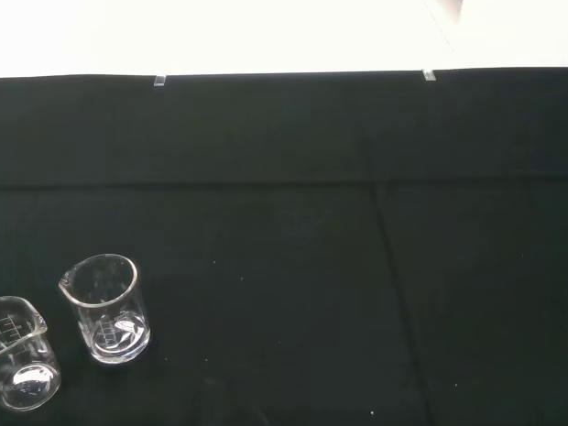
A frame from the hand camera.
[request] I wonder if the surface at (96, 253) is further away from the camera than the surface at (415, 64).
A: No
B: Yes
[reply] A
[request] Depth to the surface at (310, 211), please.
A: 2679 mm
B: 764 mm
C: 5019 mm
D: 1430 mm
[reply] B
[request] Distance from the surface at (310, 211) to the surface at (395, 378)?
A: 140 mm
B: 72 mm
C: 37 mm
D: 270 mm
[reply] D
